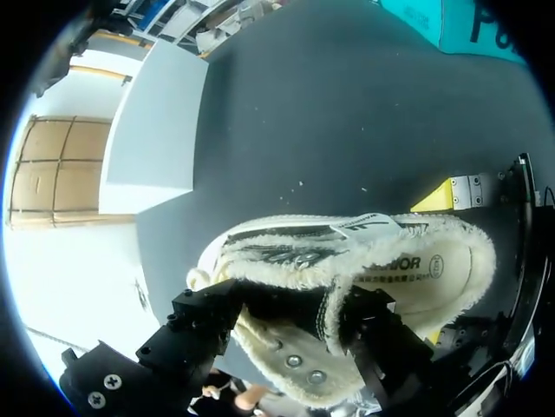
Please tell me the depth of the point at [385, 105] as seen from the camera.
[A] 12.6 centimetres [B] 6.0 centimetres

A

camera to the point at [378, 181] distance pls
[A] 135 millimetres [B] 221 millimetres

A

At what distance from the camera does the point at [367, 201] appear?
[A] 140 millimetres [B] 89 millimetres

A

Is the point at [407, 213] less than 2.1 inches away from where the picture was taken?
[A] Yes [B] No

B

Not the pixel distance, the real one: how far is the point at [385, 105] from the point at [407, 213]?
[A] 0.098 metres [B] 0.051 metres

A

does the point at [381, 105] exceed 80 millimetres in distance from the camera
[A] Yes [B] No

A

